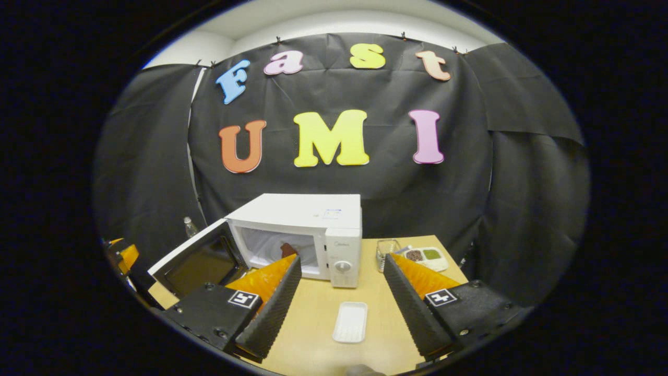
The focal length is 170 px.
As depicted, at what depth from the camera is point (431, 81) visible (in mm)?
611

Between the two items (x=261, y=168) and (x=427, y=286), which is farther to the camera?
(x=261, y=168)

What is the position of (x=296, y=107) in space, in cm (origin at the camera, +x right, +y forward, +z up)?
(-20.3, 74.1, 48.5)

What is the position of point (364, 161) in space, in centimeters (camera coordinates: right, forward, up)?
(13.7, 79.1, 16.4)

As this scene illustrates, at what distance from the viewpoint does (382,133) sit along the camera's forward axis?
746 millimetres

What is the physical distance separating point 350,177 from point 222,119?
0.871 meters

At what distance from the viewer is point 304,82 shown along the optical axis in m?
0.699

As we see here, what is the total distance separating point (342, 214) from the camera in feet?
1.556

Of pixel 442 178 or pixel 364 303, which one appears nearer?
pixel 364 303

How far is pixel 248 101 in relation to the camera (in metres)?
0.720

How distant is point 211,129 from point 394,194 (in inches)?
46.47

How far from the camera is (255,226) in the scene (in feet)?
1.440

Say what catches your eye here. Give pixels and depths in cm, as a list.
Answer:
- desk (365,297): 40.5 cm

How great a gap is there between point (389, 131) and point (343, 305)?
0.819 meters

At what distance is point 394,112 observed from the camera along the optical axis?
2.322 feet

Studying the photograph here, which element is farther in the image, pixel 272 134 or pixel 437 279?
pixel 272 134

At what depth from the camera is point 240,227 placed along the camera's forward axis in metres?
0.472

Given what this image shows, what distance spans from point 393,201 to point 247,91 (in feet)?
3.561
